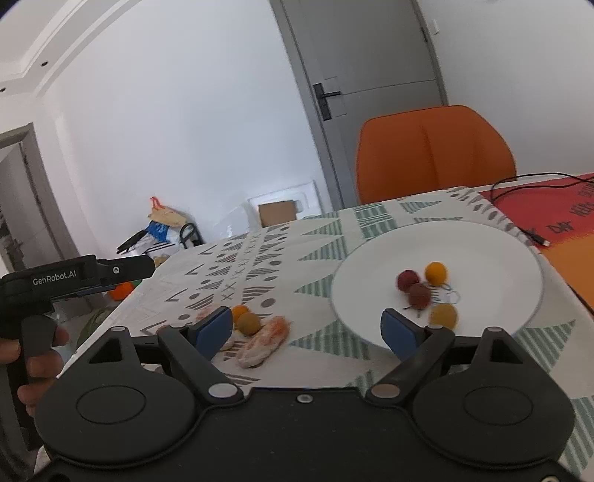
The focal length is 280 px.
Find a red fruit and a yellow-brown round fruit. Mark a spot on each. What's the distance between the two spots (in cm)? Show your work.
Red fruit: pixel (407, 278), depth ≈ 26.1 cm
Yellow-brown round fruit: pixel (436, 273), depth ≈ 25.4 cm
Difference in the image plane ≈ 3.0 cm
Depth difference = 26.1 - 25.4 = 0.7 cm
Distance = √(difference in the image plane² + depth difference²) = √(3.0² + 0.7²) = 3.1 cm
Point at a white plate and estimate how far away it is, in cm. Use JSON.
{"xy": [496, 277], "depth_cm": 22.7}
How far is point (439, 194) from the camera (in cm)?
47.9
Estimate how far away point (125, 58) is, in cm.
139.5
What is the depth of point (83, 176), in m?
1.85
